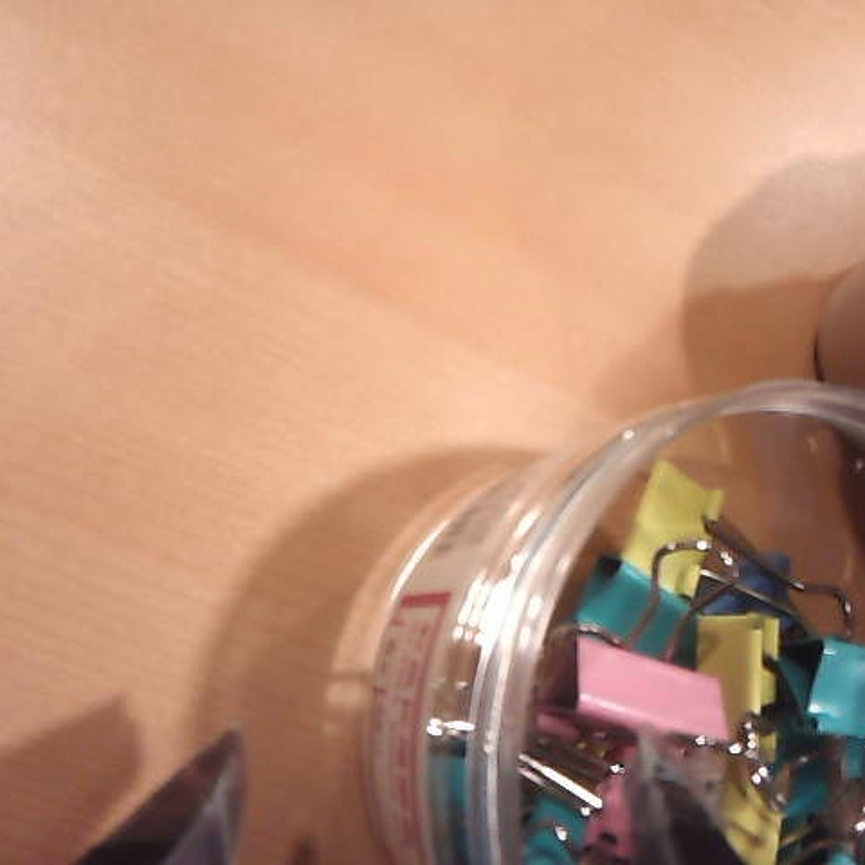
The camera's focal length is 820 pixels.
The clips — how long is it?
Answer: It comes to about 2.7 cm.
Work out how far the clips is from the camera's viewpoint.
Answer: 12.6 cm, roughly.
